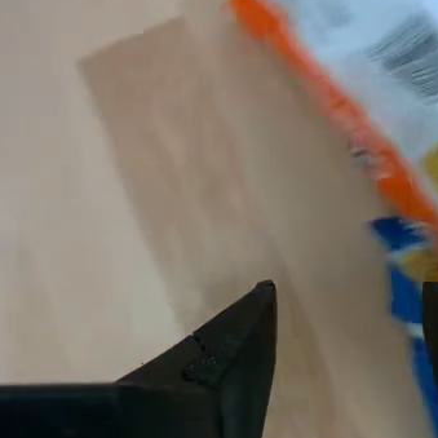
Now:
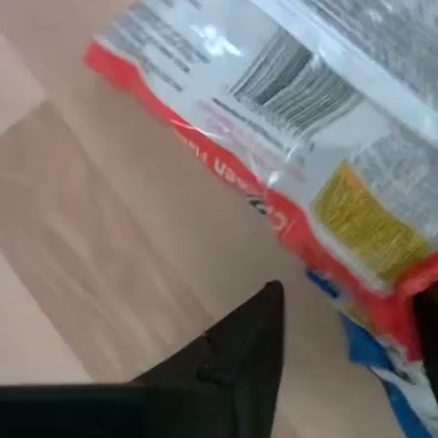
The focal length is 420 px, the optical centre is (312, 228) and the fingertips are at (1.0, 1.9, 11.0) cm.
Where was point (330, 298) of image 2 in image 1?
[389, 249]
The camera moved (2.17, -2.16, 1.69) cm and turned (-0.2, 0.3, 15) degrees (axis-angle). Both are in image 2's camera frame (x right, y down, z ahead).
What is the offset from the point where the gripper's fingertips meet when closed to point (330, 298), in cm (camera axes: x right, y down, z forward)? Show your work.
Same point in image 1: (389, 249)
Lens distortion: small
With the camera's turn undone = (389, 249) rotated by (0.2, -0.3, -15) degrees = (389, 227)
Parallax in y = 227 - 298 = -71 px
Pixels from centre = 227 - 228 = -1 px
Depth = (focal length · move down - pixels from centre · move ahead) / parallax = (420 · (-2.16) - (-1) · 1.69) / (-71) = (-907.2 - (-1.69)) / (-71) = -905.51 / (-71) = 12.8 cm
Right of the camera = (x - centre x) · depth / focal length = (330 - 312) · 12.8 / 420 = 0.5 cm
Down from the camera = (y - centre y) · depth / focal length = (298 - 228) · 12.8 / 420 = 2.1 cm
From the fingertips = (right, down, depth) - fingertips = (0.5, 2.1, 12.8) - (1.0, 1.9, 11.0) = (-0.5, 0.2, 1.8) cm
Would closing now pinch that exact spot? no
